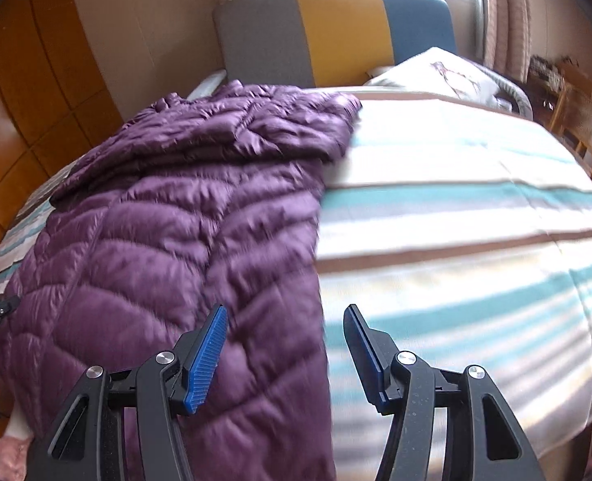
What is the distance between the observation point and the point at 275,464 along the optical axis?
8.2 cm

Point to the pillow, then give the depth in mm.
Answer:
(440,73), 583 mm

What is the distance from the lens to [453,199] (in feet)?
0.66

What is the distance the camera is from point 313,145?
0.23m

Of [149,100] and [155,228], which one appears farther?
[149,100]

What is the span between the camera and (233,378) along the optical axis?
0.371 ft

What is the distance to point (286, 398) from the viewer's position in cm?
10.3

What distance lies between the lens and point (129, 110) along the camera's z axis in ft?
4.28

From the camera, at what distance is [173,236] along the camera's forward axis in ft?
0.60

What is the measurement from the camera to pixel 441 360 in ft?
0.38

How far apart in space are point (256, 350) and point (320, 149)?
0.18 meters

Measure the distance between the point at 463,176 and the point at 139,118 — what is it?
1.751 ft

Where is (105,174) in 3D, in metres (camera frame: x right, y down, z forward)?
(-0.260, -0.094, 0.265)

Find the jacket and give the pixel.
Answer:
(171, 236)

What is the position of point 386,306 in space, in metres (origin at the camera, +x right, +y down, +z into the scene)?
(0.056, 0.041, 0.145)

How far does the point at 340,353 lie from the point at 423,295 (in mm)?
65

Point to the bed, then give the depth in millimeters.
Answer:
[469,220], 182 millimeters

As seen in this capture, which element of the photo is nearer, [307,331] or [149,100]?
[307,331]

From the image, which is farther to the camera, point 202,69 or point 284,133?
point 202,69

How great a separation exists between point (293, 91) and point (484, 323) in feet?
1.31
